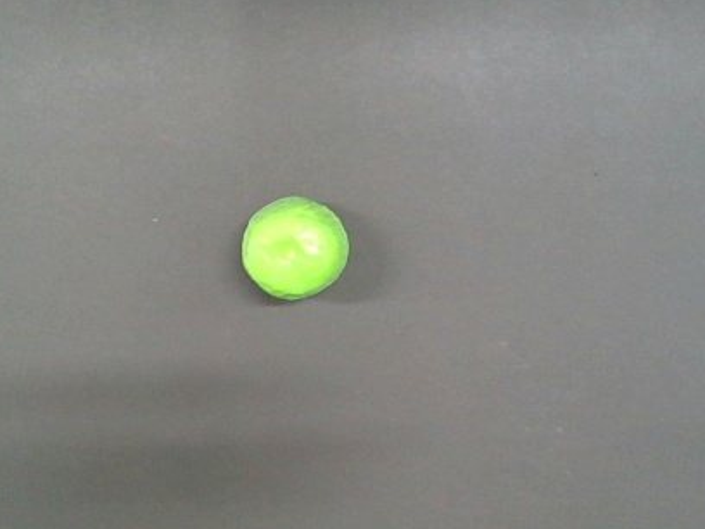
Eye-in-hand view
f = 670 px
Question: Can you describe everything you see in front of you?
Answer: I see a single bright green, roundish object that looks like a lime or a small green apple. It sits on a plain dark grey surface, a little left of the middle, with a soft shadow beside it. Nothing else stands out apart from a few tiny specks.

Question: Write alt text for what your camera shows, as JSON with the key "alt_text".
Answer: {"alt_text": "A bright green, round, fruit-like object alone on a plain grey surface."}

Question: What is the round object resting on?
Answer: The round object is resting on a plain grey surface.

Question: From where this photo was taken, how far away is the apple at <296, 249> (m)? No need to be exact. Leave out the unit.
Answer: 0.45

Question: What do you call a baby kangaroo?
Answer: A joey.

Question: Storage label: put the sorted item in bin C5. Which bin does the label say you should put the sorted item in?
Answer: The label says to put it in bin C5.

